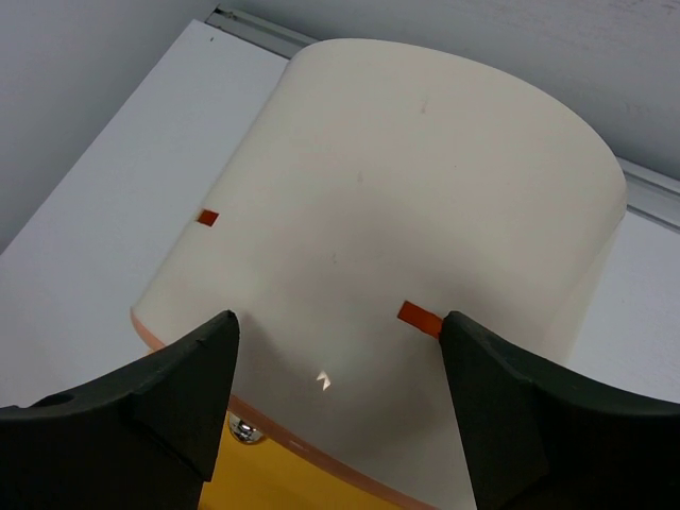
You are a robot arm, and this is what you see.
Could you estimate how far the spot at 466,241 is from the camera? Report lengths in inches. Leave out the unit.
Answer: 6.0
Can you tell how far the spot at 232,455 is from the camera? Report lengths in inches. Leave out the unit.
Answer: 11.8
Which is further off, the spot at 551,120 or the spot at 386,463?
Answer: spot at 551,120
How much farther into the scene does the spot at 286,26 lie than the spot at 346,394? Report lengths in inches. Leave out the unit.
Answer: 18.3
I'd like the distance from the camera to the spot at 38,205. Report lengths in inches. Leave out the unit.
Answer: 27.3
